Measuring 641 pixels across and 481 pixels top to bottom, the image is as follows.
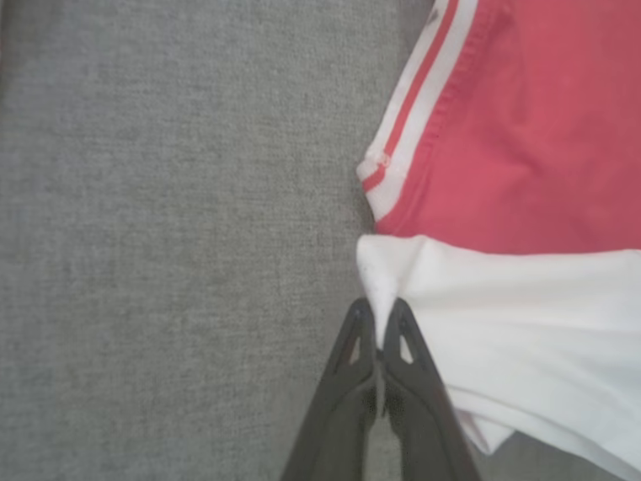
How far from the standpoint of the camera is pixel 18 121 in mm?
118

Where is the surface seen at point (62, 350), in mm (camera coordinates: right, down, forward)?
(-65, 28, 110)

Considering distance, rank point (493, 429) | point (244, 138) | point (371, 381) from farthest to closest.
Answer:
point (244, 138), point (493, 429), point (371, 381)

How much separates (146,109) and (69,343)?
67 mm

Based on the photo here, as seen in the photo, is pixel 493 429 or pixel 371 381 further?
pixel 493 429

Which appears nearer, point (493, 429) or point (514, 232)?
point (493, 429)

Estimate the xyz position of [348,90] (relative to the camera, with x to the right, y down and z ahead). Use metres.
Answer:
(0.010, -0.051, 0.144)

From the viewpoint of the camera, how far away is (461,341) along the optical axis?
0.110 m

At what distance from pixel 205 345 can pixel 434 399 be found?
7.1 centimetres

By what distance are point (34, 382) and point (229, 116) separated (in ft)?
0.289

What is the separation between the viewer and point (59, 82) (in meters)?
0.122

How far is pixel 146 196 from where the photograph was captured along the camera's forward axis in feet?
0.400

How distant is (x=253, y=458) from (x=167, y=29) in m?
0.129

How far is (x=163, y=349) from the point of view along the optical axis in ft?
0.380

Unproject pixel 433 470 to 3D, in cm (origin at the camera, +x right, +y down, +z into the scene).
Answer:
(1.7, 3.6, 5.9)

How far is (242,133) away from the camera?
13.2 cm

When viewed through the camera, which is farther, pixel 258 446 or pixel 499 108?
pixel 499 108

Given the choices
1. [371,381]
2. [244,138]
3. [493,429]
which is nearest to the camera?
[371,381]

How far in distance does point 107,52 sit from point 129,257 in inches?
2.32

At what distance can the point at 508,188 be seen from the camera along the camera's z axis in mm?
146

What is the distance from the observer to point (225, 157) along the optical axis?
129 millimetres

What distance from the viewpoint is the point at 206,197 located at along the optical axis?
126 millimetres
